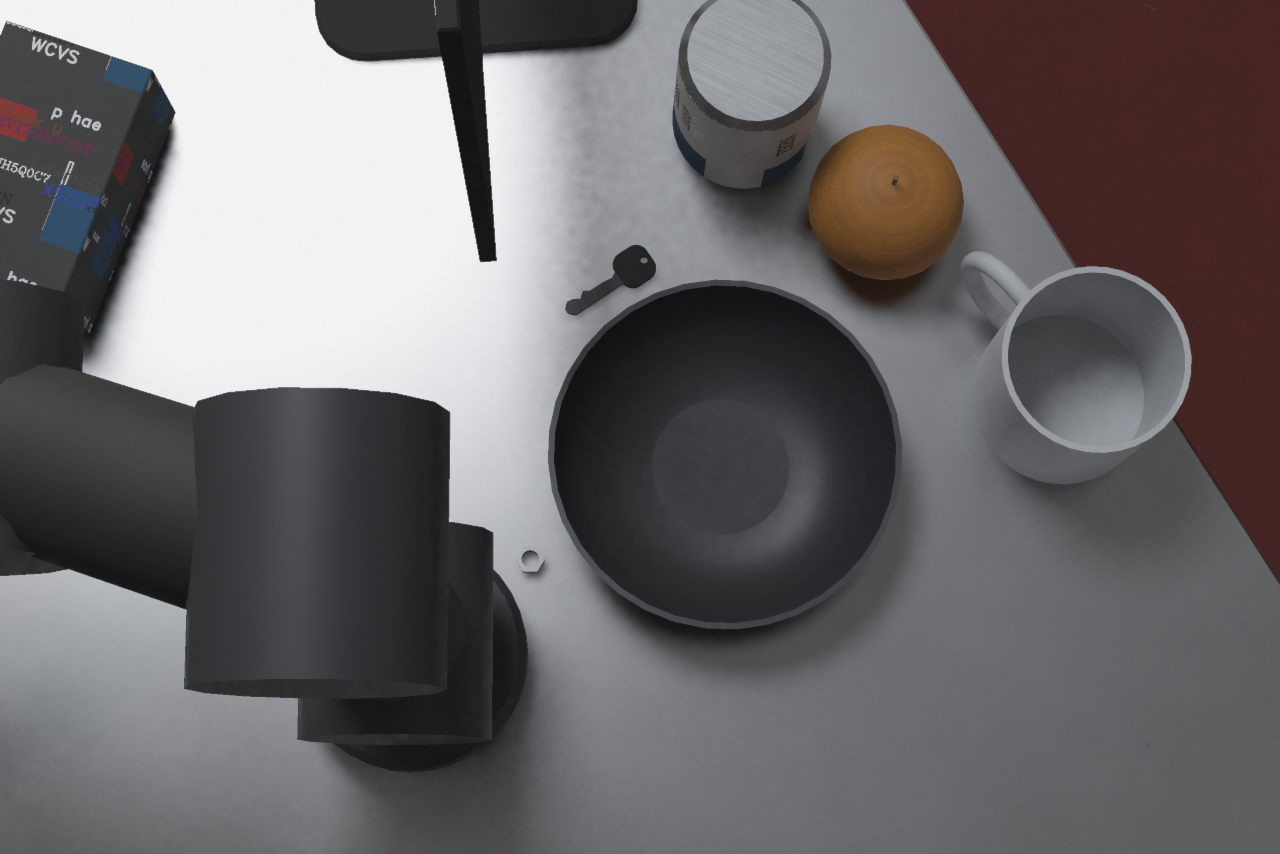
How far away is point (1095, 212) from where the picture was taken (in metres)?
2.12

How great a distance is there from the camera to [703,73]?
1.21 metres

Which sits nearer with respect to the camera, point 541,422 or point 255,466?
point 255,466

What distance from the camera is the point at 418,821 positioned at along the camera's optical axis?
1.26 meters

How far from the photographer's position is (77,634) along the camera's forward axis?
4.169 ft

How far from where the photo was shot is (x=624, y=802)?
1.26m

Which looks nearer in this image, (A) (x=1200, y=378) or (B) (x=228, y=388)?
(B) (x=228, y=388)

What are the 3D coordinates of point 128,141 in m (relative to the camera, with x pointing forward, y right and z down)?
(1.250, -0.254, -0.142)

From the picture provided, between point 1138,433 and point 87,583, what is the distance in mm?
538

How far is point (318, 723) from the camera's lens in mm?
1125

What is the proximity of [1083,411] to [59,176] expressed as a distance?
0.53 metres

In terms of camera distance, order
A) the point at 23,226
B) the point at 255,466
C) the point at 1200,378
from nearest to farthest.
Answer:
the point at 255,466 → the point at 23,226 → the point at 1200,378

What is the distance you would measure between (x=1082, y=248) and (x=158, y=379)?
3.402 feet

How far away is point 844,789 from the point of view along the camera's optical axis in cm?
126.4

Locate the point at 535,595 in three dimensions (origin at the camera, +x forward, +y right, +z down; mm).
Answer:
(1278, -53, 85)

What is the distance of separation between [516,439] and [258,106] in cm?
22.3

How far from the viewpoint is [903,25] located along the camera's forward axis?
52.59 inches

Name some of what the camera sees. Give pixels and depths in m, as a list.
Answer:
- nut (525, 551): 1.275 m
- mug (1075, 368): 1.300 m
